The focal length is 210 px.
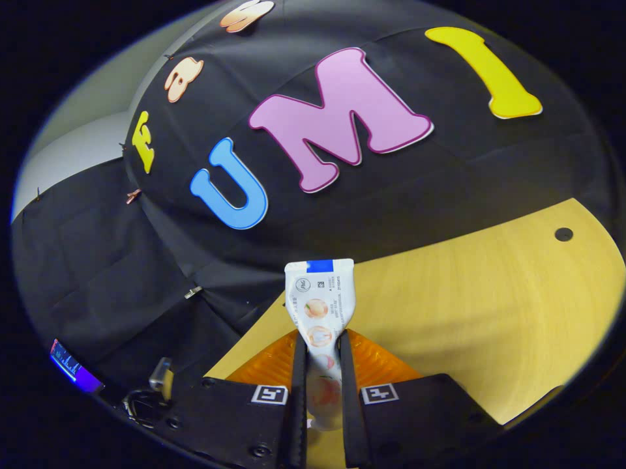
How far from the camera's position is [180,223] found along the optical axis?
809 mm

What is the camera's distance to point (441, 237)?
1.748 ft

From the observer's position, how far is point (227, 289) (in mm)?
851

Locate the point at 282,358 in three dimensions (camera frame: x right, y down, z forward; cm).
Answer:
(-1.8, 7.8, 9.7)

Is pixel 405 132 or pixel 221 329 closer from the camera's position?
pixel 405 132

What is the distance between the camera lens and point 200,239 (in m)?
0.812

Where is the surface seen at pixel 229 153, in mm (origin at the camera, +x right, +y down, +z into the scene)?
(-261, -286, 571)

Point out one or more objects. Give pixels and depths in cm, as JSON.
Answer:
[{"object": "white toothpaste tube", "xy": [320, 306], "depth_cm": 12.5}]

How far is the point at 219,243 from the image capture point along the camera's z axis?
2.580 ft

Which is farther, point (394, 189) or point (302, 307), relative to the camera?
point (394, 189)

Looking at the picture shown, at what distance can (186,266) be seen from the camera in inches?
33.89

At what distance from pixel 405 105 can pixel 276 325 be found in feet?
2.778

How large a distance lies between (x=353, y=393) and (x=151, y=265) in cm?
104.8

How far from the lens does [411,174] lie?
0.456 metres

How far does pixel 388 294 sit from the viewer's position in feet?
1.611

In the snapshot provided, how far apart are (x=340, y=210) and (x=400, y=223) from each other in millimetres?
178

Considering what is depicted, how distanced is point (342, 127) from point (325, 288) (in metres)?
0.451
